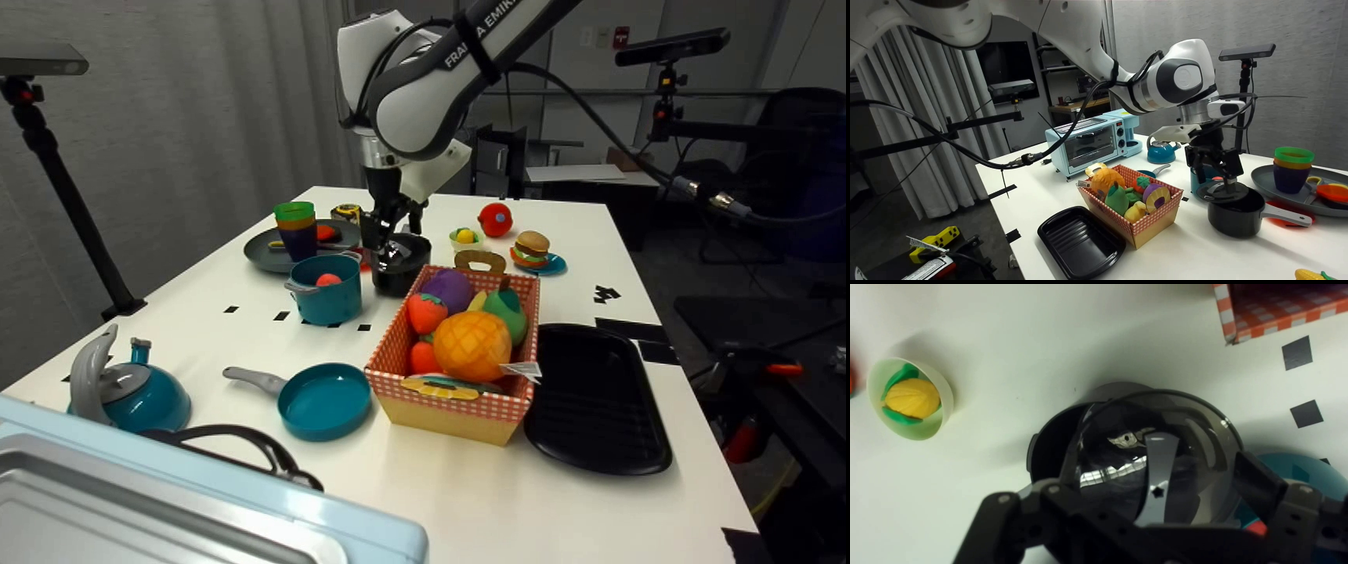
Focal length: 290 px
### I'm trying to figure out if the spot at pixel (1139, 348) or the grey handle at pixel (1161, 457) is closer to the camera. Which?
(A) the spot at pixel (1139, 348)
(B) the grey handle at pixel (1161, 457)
(B) the grey handle at pixel (1161, 457)

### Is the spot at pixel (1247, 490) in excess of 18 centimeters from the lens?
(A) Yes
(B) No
(B) No

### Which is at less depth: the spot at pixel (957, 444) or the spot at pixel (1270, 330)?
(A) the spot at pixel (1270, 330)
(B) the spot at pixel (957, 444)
(A) the spot at pixel (1270, 330)

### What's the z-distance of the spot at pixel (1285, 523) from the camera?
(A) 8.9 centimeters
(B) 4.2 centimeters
(A) 8.9 centimeters

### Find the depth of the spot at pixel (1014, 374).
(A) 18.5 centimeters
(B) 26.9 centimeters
(B) 26.9 centimeters

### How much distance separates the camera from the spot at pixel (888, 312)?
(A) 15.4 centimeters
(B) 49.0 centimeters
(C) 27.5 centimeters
(C) 27.5 centimeters

